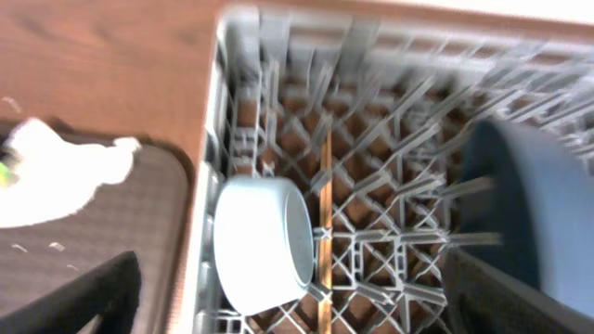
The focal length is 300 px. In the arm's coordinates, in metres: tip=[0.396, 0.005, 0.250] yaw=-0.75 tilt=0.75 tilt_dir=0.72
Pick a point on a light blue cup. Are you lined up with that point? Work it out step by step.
Light blue cup: at (260, 246)
Where the gripper would land if lowered vertically: (277, 268)
Error right in the picture ~ -0.014 m
Error up in the picture ~ 0.015 m
Picture right, in the arm's axes = (cos(yaw), sin(yaw)) = (cos(-0.75), sin(-0.75)) = (0.732, -0.682)
Picture up, in the arm's axes = (-sin(yaw), cos(yaw)) = (0.682, 0.732)
Move = error right * picture right + error up * picture up = -0.014 * (0.732, -0.682) + 0.015 * (0.682, 0.732) = (0.000, 0.021) m
Goal = tip + move = (0.396, 0.005) + (0.000, 0.021) = (0.396, 0.026) m
Length of the move = sqrt(0.000**2 + 0.021**2) = 0.021 m
Lined up (within 0.02 m)? 0.021 >= 0.02, so no
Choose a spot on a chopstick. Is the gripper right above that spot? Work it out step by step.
Chopstick: at (324, 223)
Where the gripper would land if lowered vertically: (277, 268)
Error right in the picture ~ 0.052 m
Error up in the picture ~ 0.044 m
Picture right, in the arm's axes = (cos(yaw), sin(yaw)) = (cos(-0.75), sin(-0.75)) = (0.732, -0.682)
Picture up, in the arm's axes = (-sin(yaw), cos(yaw)) = (0.682, 0.732)
Move = error right * picture right + error up * picture up = 0.052 * (0.732, -0.682) + 0.044 * (0.682, 0.732) = (0.068, -0.003) m
Goal = tip + move = (0.396, 0.005) + (0.068, -0.003) = (0.464, 0.002) m
Length of the move = sqrt(0.068**2 + (-0.003)**2) = 0.068 m
Lined up (within 0.02 m)? 0.068 >= 0.02, so no
